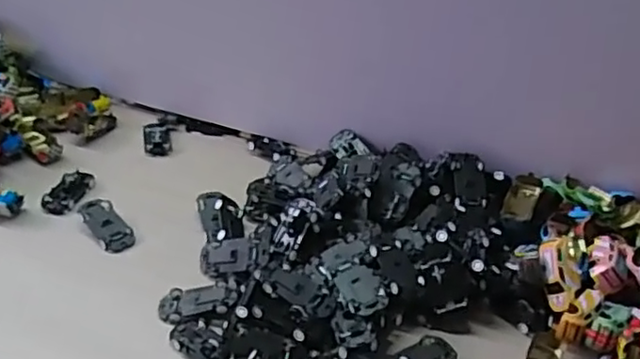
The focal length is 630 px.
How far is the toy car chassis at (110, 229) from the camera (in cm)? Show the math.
Edges: (87, 201), (126, 249)
Real span ≈ 5.8 cm
Span in the image = sqrt((126 - 87)^2 + (249 - 201)^2) = 62 px
Depth = focal length * real span / span in the image = 630 * 5.8 / 62 = 58.9 cm
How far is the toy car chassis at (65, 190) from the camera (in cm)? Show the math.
Edges: (87, 172), (47, 213)
Real span ≈ 5.7 cm
Span in the image = sqrt((87 - 47)^2 + (213 - 172)^2) = 57 px
Depth = focal length * real span / span in the image = 630 * 5.7 / 57 = 63.0 cm
